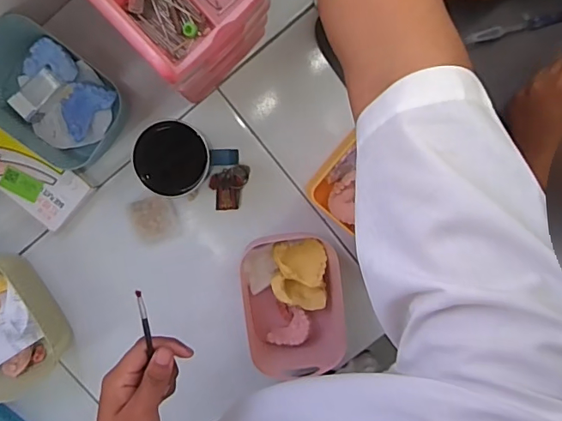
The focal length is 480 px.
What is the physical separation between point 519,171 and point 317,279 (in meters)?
0.337

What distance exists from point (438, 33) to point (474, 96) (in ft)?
0.151

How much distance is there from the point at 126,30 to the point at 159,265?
0.322 m

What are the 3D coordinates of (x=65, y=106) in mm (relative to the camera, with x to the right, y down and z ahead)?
(-264, -127, 569)

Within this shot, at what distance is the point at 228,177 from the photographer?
0.618 meters

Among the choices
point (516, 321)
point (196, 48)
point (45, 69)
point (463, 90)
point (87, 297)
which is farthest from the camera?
point (87, 297)

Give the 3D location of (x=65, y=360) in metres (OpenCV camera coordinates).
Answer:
(-0.295, 0.206, 0.631)

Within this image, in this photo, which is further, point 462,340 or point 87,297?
point 87,297

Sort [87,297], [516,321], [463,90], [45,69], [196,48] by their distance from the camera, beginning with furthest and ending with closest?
[87,297]
[45,69]
[196,48]
[463,90]
[516,321]

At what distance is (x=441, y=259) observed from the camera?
27.8 cm

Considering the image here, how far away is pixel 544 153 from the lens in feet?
1.862

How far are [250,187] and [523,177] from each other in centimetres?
38.3

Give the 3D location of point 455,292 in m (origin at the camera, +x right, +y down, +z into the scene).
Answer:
(0.090, 0.043, 0.257)

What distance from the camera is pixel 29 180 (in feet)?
1.879

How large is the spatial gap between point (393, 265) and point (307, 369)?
0.345m

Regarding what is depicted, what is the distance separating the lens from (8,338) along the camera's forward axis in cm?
58.5

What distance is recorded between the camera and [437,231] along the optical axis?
0.926 feet

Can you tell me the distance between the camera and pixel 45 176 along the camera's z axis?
577 mm

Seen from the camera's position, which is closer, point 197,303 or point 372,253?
point 372,253

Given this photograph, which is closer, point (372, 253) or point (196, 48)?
point (372, 253)

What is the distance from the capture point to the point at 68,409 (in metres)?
0.660

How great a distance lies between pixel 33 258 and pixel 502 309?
57.6cm

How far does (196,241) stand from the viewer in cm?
62.6
